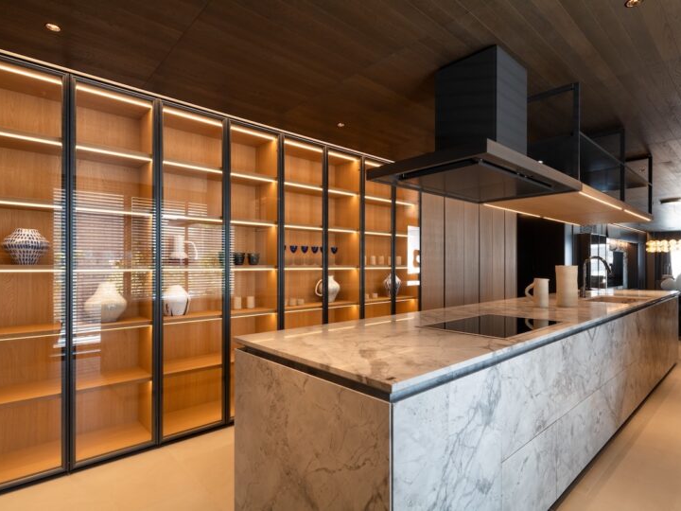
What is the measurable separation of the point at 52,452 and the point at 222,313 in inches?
51.8

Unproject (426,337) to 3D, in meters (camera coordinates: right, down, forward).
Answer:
(0.42, 0.40, 1.93)

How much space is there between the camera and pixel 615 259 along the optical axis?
33.6ft

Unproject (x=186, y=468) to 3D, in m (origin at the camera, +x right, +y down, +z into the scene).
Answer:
(-0.97, 1.35, 2.56)

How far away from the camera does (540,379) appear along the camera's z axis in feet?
6.22

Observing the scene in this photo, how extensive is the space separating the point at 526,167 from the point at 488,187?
619 mm

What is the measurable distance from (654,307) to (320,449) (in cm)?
397

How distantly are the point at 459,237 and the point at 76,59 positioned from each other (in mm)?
4129

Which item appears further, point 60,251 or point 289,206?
point 289,206

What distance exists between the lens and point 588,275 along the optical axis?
7.81m

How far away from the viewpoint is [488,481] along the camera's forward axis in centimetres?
154

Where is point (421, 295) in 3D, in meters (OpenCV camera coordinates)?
(0.93, 0.46, 4.57)

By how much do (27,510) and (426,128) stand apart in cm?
359

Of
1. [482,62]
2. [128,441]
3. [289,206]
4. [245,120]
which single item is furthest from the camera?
[289,206]

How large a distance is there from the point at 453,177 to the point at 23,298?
275 cm

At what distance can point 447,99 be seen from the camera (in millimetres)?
2444

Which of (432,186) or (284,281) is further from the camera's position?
(284,281)

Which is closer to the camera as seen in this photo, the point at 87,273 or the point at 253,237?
the point at 87,273

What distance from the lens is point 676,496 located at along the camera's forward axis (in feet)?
7.06

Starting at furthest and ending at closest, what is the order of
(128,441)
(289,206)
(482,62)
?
(289,206), (128,441), (482,62)

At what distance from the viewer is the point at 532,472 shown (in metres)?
1.81

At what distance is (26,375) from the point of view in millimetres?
2428

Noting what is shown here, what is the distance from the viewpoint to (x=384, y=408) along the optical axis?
1.22 metres
